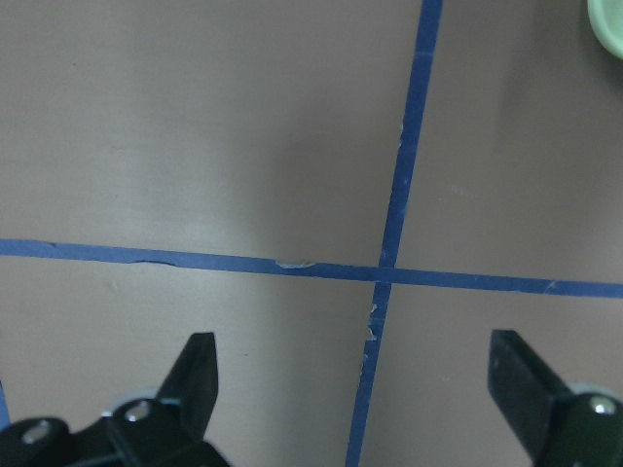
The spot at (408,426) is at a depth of 311 millimetres.
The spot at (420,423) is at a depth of 311 millimetres.
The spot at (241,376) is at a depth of 291 millimetres.
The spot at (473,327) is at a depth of 281 millimetres.
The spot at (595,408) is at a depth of 97 millimetres.
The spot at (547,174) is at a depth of 244 millimetres.
